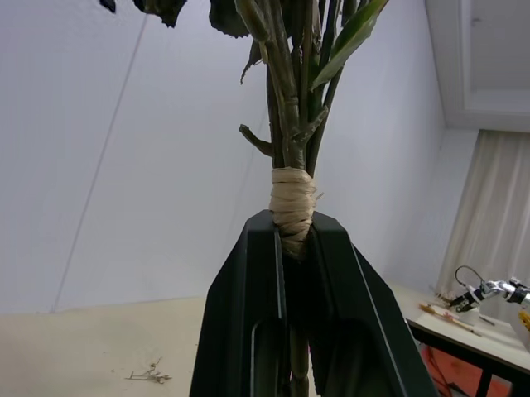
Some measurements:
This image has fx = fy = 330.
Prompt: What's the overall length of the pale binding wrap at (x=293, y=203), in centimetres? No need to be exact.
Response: I'd say 2 centimetres.

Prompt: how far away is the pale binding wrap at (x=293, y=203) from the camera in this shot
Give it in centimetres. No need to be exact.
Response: Depth: 8 centimetres.

